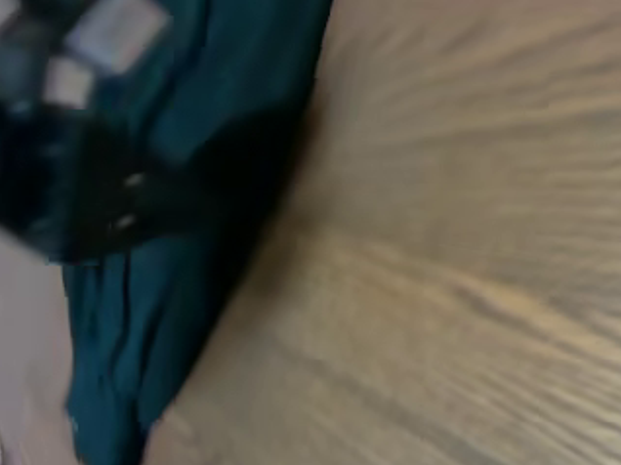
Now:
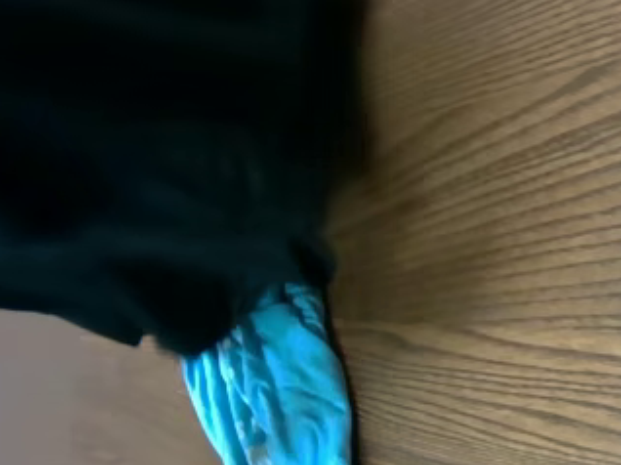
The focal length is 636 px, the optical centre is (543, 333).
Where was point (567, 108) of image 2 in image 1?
out of view
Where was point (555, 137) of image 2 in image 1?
out of view
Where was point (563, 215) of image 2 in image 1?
out of view
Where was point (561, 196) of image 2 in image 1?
out of view
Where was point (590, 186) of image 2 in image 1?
out of view
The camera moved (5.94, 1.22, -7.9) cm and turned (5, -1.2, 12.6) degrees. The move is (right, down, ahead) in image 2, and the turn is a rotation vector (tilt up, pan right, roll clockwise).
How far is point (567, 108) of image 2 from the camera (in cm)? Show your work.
In image 1: out of view, so can't triangulate
Estimated depth ≈ 29.7 cm
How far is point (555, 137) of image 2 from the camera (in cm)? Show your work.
In image 1: out of view, so can't triangulate
Estimated depth ≈ 30.0 cm
